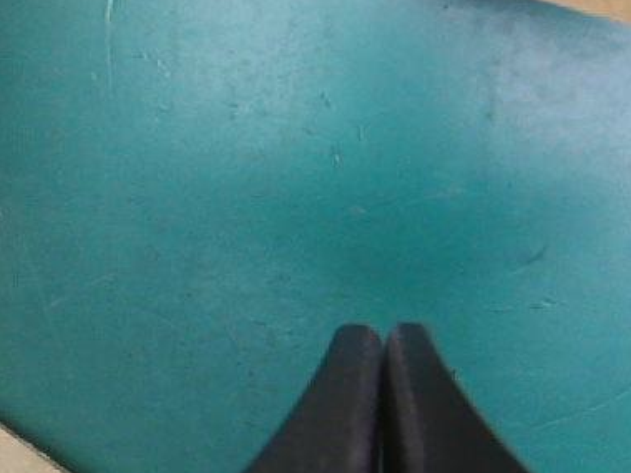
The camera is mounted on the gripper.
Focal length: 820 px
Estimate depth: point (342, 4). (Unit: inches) 6.3 inches
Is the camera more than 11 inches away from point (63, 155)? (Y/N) N
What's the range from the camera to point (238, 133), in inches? 6.6 inches
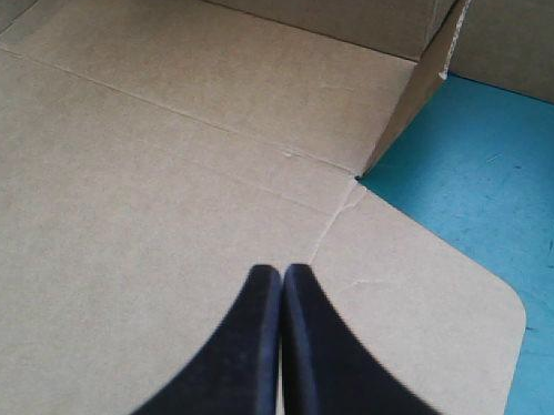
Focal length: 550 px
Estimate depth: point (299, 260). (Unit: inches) 10.9 inches
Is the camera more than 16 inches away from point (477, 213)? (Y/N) N
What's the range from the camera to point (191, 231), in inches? 11.4 inches
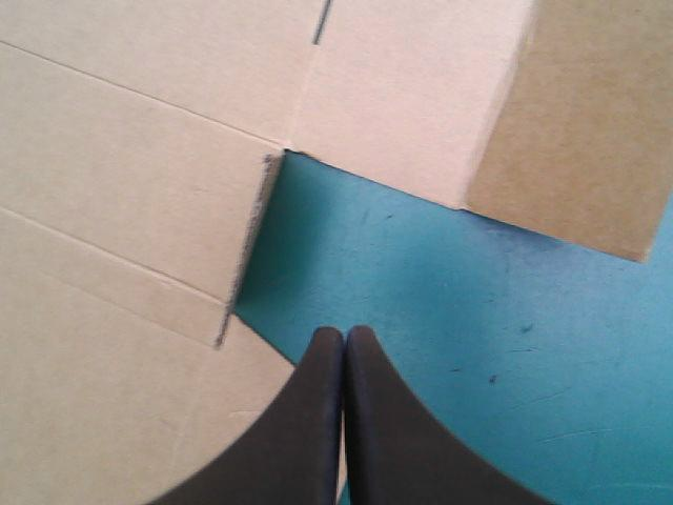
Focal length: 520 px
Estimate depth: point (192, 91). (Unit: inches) 12.0 inches
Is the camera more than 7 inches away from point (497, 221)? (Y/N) Y
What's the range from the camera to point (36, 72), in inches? 12.6 inches
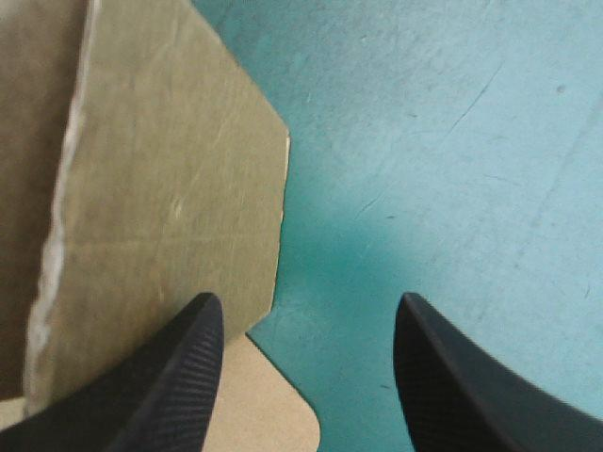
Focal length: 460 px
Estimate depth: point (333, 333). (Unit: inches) 9.7 inches
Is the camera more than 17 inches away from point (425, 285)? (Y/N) N
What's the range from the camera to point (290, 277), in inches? 9.9 inches
